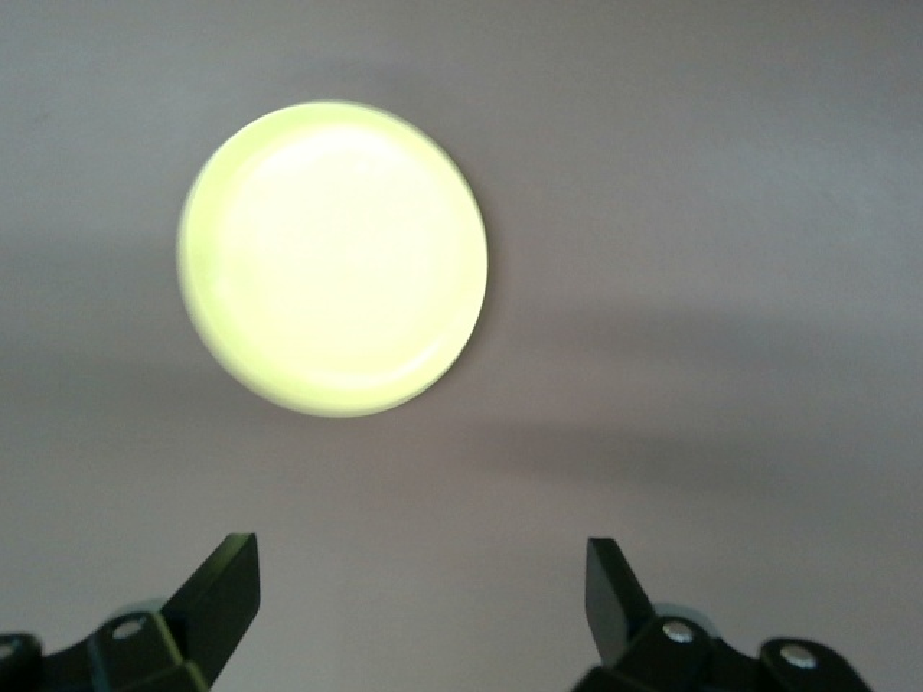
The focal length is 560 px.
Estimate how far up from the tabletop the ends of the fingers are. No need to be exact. roughly 8 inches
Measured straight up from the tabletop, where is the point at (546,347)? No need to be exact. roughly 0 inches
